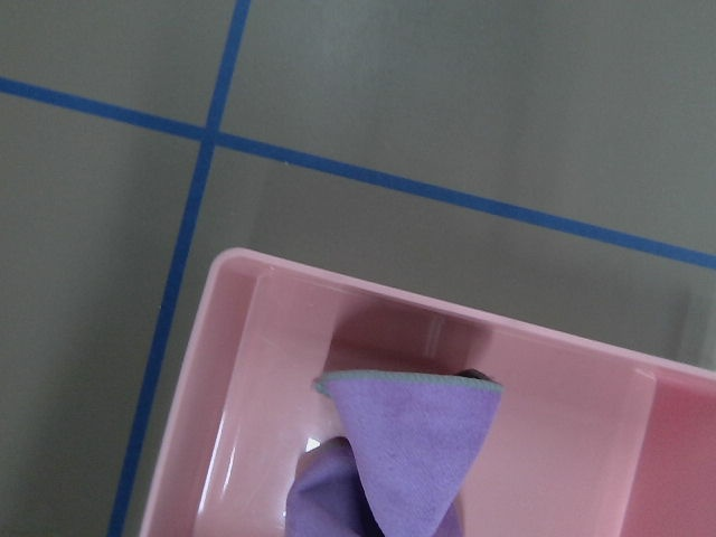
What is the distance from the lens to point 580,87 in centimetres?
38.3

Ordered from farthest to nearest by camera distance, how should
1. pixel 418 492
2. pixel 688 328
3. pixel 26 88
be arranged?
pixel 688 328, pixel 26 88, pixel 418 492

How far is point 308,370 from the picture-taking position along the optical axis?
368 mm

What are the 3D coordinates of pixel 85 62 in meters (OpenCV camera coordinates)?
(-0.194, -0.145, 0.365)

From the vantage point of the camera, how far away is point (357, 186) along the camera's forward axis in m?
0.374

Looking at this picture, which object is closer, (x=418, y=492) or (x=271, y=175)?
(x=418, y=492)

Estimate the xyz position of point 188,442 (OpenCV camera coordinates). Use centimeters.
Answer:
(-9.8, 10.1, 29.7)

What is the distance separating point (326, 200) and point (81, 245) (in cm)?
17.5

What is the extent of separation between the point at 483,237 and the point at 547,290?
0.061 meters

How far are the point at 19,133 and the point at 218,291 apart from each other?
8.42 inches

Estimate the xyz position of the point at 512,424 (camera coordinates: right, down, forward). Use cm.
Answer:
(11.1, 11.4, 37.4)

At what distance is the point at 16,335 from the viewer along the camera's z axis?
0.363 metres

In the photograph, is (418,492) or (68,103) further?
(68,103)

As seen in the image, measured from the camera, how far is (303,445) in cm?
36.8

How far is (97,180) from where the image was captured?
365 millimetres

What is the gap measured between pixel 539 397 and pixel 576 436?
4.0 cm

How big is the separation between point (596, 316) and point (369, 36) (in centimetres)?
26.4

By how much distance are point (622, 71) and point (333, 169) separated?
0.748ft

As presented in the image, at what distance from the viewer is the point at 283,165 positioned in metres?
0.371

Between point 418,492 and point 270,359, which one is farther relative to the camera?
point 270,359

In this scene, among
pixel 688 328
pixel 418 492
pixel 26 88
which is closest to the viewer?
pixel 418 492

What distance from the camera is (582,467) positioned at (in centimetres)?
37.6

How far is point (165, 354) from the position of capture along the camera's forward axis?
36.7 cm
